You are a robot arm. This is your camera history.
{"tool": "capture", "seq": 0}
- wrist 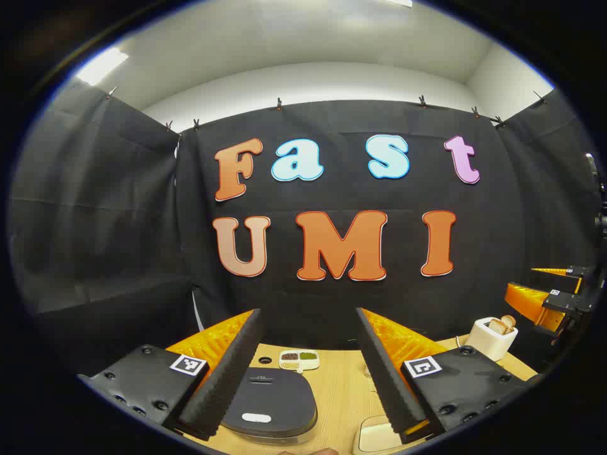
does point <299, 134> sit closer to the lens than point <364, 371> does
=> No
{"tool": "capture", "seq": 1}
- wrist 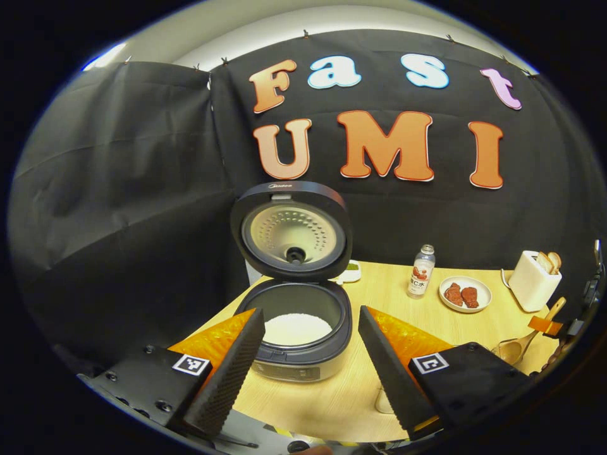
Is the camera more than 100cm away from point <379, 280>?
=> No
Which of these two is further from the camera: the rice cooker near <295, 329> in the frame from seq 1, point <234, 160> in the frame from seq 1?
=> point <234, 160> in the frame from seq 1
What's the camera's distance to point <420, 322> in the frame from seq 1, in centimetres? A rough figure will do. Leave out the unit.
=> 43
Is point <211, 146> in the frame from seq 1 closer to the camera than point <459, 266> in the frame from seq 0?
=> No
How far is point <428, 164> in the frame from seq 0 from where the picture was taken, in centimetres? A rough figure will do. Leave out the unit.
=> 72
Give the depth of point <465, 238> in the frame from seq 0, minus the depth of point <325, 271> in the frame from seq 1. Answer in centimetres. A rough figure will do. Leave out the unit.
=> 21
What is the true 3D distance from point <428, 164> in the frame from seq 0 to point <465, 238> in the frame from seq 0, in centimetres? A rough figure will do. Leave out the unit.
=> 40
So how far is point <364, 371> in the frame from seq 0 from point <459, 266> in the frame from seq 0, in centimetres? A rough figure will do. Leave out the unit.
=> 61
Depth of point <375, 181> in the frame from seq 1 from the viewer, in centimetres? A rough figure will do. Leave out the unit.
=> 75
